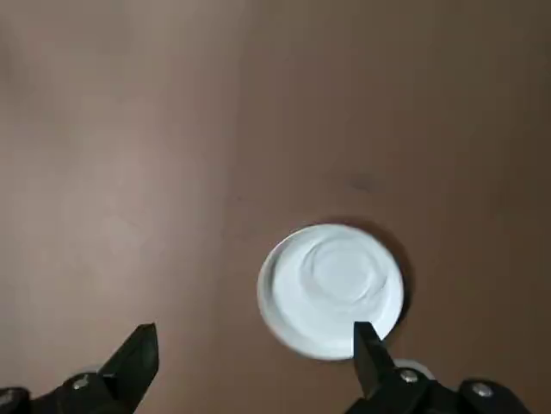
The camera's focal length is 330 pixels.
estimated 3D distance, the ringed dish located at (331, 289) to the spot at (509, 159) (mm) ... 267
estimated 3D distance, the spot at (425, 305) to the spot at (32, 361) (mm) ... 622
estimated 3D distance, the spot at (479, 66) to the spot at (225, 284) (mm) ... 419
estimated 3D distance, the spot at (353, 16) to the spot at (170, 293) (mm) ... 439
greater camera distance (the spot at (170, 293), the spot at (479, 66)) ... spot at (170, 293)
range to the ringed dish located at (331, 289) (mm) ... 448
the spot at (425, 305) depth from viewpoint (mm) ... 436
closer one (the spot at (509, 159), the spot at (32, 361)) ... spot at (509, 159)
